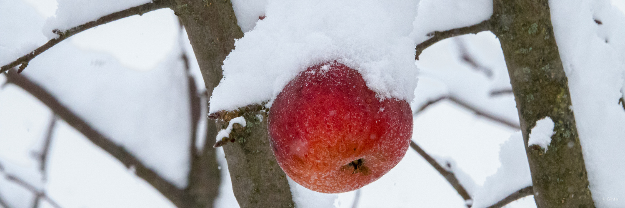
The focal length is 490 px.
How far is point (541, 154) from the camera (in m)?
0.308
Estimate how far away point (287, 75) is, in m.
0.278
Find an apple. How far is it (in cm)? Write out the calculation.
Position in the image: (337, 130)
Edge pixels: (269, 117), (409, 144)
Size in the image = sqrt((409 - 269)^2 + (144 - 117)^2) = 143 px
Real size ≈ 7.7 cm
Distance from the camera = focal length * real size / size in the image = 490 * 7.7 / 143 = 26.4 cm
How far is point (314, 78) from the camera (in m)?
0.267
